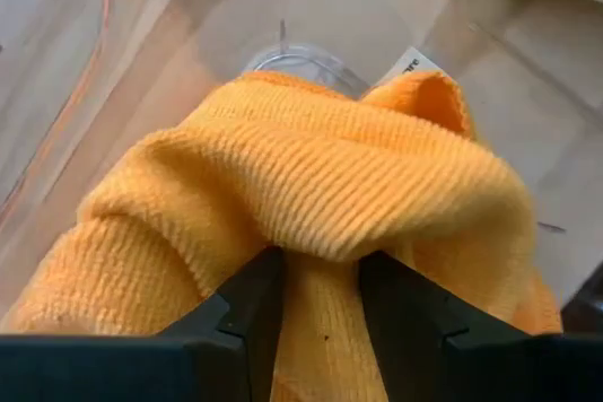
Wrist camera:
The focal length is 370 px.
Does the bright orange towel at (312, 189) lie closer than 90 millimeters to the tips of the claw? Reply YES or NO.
YES
